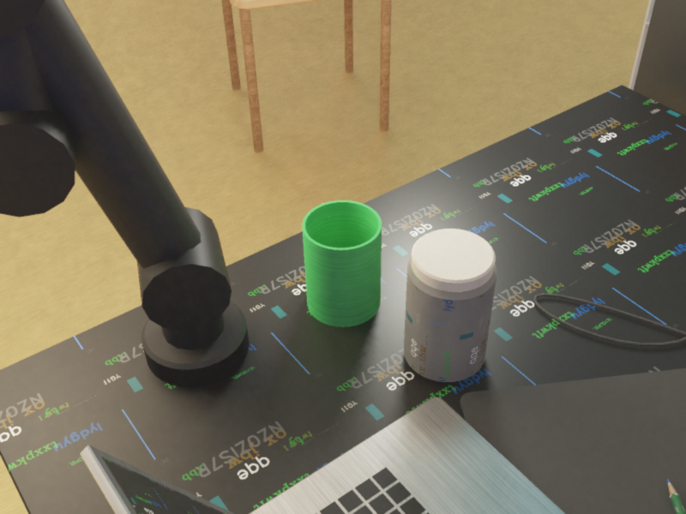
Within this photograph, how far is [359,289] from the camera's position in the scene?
0.845 metres

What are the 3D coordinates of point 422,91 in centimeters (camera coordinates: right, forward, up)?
(25.3, 258.0, 53.0)

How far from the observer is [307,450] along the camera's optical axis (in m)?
0.756

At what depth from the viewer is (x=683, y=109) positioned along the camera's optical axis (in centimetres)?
125.3

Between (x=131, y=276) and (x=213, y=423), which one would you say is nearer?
(x=213, y=423)

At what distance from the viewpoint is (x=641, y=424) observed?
0.768 meters

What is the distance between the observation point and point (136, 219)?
27.22 inches

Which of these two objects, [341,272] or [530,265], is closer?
[341,272]

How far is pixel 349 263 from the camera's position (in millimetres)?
817

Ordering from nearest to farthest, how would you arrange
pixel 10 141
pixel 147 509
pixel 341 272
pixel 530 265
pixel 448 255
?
pixel 147 509, pixel 10 141, pixel 448 255, pixel 341 272, pixel 530 265

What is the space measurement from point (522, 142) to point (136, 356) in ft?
2.028

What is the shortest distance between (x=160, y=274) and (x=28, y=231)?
1.499 metres

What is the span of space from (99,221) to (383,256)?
1.325 metres

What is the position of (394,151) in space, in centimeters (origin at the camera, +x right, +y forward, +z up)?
(14.9, 232.1, 30.4)

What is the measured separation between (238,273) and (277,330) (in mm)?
106

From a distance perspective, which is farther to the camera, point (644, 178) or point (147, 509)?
point (644, 178)

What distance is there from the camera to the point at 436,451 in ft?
2.413

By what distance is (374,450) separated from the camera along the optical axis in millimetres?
737

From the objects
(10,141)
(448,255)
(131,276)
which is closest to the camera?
(10,141)

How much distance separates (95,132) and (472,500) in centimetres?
43.8

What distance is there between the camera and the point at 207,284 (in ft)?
2.432

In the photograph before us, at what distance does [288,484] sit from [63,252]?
1.448 metres

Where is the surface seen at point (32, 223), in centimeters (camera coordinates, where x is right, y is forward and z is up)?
(-80.7, 209.7, 8.8)
